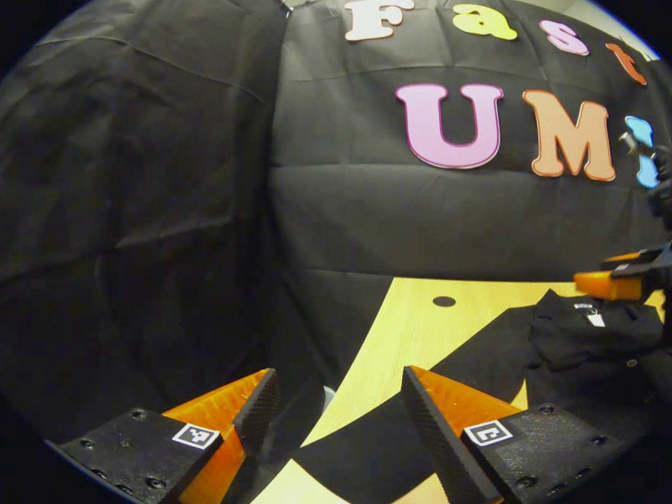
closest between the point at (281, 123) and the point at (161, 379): point at (161, 379)
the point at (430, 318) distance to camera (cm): 49.0
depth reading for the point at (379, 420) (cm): 24.9
